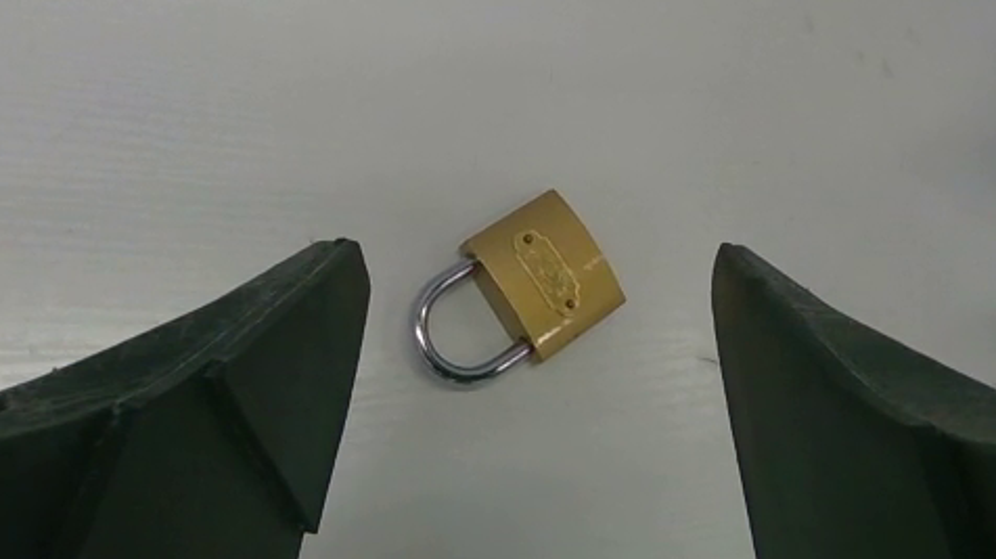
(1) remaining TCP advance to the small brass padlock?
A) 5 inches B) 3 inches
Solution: B
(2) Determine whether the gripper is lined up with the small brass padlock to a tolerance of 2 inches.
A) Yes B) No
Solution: B
